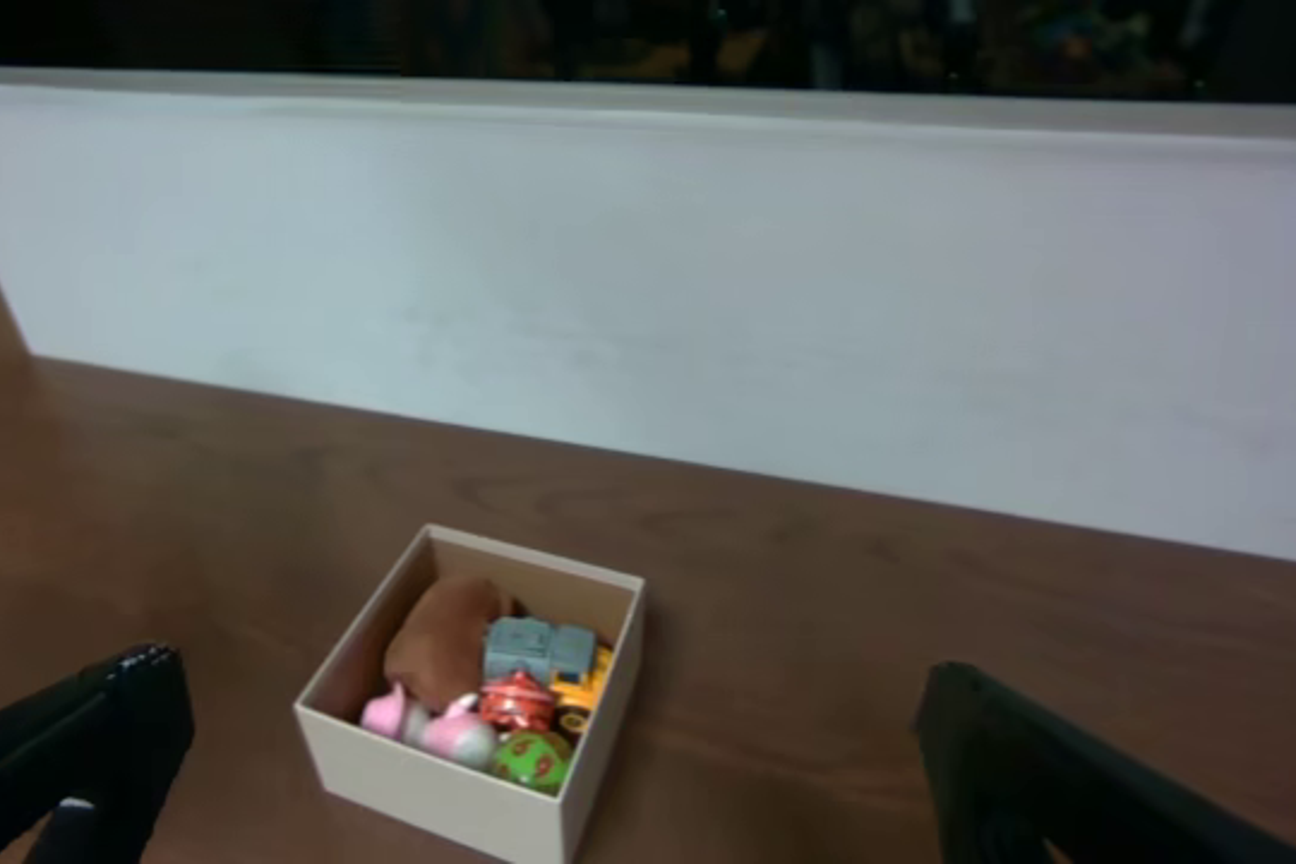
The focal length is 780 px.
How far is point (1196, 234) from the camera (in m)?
0.576
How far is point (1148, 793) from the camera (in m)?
0.064
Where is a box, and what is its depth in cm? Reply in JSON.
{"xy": [514, 824], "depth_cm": 47.9}
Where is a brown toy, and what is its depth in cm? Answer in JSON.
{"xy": [435, 656], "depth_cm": 56.1}
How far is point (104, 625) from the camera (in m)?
0.701
